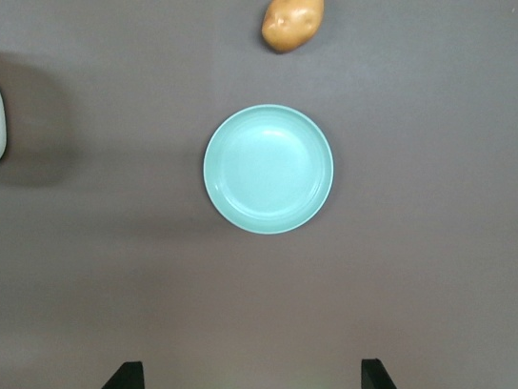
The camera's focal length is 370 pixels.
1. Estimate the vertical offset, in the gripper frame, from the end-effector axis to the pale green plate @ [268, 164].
10.0 cm up.
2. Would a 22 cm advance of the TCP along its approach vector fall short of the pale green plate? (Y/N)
Y.
